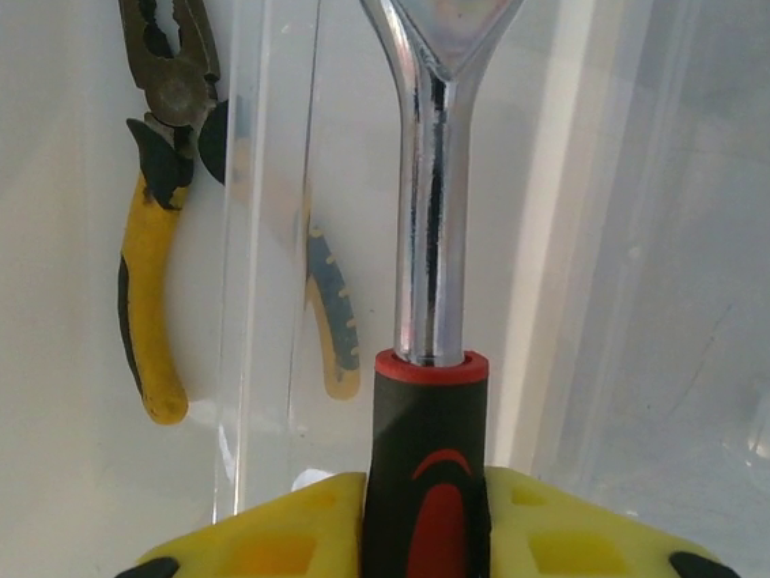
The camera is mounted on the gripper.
If the arm must approach the pliers near (154, 242) from the side without crossing over the chrome ratchet wrench near (433, 242) in the image, should it come from the left or right?
Answer:
Left
To get the pliers near (154, 242) centred in the shot as soon as possible, should the camera turn right or left?
Answer:
Left
